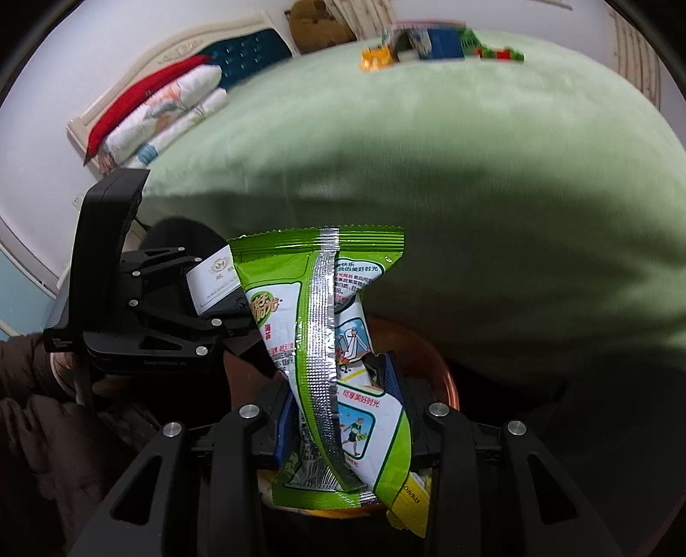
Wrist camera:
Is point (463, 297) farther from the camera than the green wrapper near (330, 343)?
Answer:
yes
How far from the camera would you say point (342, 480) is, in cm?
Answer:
The depth is 7.9 centimetres.
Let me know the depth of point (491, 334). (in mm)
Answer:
Looks like 199 millimetres.
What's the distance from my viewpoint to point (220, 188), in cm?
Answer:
About 29.1 centimetres.
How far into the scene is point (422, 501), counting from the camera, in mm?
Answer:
It's roughly 66 millimetres from the lens.
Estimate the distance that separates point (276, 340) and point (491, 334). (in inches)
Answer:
~7.3 inches
